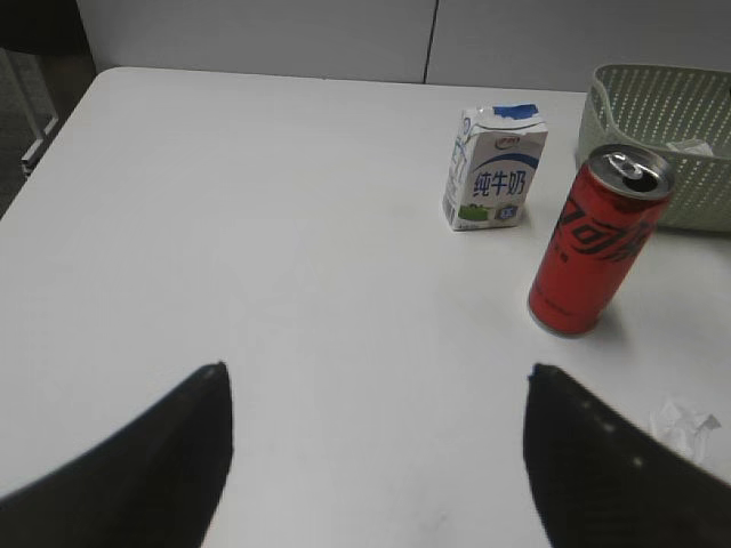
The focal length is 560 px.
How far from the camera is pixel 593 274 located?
0.375 metres

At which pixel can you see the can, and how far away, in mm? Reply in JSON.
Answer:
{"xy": [594, 257], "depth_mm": 367}

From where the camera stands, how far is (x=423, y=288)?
449mm

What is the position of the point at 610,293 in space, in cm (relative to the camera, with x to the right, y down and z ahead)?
(17.0, 2.7, 39.4)

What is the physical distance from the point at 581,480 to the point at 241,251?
1.315 ft

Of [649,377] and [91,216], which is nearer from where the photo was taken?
[649,377]

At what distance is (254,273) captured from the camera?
449 mm

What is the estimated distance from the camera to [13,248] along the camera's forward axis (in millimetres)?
455

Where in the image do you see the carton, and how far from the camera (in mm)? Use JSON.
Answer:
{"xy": [493, 170], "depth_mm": 457}

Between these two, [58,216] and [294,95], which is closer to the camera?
[58,216]

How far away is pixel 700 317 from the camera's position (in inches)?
17.49

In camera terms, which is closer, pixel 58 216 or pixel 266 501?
pixel 266 501

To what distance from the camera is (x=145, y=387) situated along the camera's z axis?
1.230ft

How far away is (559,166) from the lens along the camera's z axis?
58.3 cm

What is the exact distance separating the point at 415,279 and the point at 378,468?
6.28 inches

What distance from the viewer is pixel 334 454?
0.349m

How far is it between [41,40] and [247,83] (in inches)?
11.13

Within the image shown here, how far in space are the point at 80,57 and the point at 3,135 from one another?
134.0 centimetres

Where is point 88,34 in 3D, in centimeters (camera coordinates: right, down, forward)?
(-31.8, -25.3, 65.1)
